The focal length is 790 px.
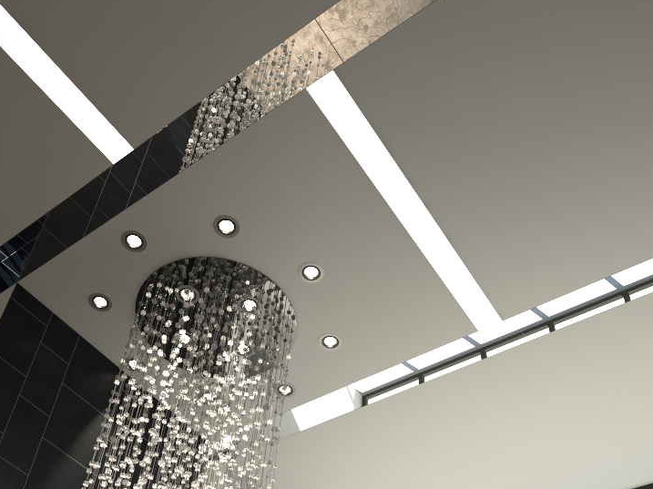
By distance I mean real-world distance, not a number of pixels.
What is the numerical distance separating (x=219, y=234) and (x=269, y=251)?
0.38 meters

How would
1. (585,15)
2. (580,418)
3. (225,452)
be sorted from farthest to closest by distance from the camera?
(225,452)
(580,418)
(585,15)

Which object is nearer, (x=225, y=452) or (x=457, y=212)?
(x=457, y=212)

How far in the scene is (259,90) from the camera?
5.15 m

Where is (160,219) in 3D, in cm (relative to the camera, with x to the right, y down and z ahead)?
(-118, -18, 576)

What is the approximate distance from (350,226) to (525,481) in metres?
3.37

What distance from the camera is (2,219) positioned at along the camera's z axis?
583cm

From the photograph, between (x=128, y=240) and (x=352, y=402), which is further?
(x=352, y=402)

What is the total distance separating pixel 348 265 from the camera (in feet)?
19.4

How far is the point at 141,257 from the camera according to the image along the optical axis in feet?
19.6

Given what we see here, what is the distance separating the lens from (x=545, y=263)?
19.1 ft

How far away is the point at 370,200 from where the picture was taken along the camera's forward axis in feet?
18.3

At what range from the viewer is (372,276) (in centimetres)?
597

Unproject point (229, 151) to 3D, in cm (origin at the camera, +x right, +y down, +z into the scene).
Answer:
(-64, -58, 541)

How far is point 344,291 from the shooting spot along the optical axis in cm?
607

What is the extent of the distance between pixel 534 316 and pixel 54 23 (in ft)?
12.5

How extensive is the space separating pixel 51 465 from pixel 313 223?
103 inches

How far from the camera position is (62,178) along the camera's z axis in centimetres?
560

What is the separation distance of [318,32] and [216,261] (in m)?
1.81

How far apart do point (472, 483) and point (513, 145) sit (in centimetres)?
360

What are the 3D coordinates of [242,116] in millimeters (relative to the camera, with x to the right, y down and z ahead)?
(-531, -776, 5257)

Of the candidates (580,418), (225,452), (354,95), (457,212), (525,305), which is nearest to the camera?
(354,95)

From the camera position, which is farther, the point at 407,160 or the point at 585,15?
the point at 407,160
